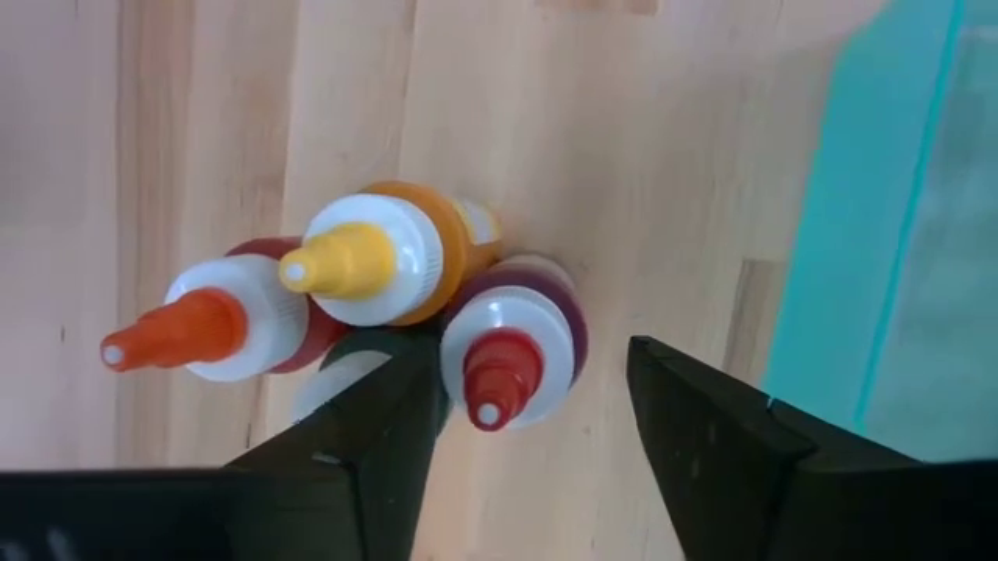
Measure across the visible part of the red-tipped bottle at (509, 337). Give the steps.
Actual size: about 3.5 cm
Edges: (488, 272), (537, 420)
Size in the image = sqrt((537 - 488)^2 + (420 - 272)^2) = 156 px
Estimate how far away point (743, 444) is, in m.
0.068
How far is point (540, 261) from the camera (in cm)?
18.5
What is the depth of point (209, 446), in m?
0.219
